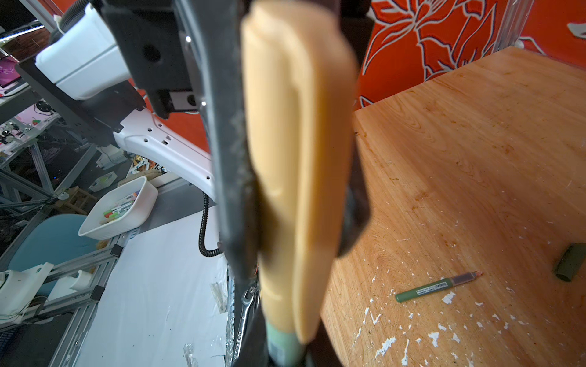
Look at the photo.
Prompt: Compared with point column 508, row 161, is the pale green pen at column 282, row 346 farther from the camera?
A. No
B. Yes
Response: A.

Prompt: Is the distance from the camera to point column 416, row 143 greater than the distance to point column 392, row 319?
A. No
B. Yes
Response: B.

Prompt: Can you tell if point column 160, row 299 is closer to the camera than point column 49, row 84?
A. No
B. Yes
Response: A.

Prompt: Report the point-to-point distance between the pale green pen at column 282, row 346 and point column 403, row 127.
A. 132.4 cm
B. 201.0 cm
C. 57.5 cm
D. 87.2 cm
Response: C.

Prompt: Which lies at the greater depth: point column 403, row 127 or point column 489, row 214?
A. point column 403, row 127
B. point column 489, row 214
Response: A.

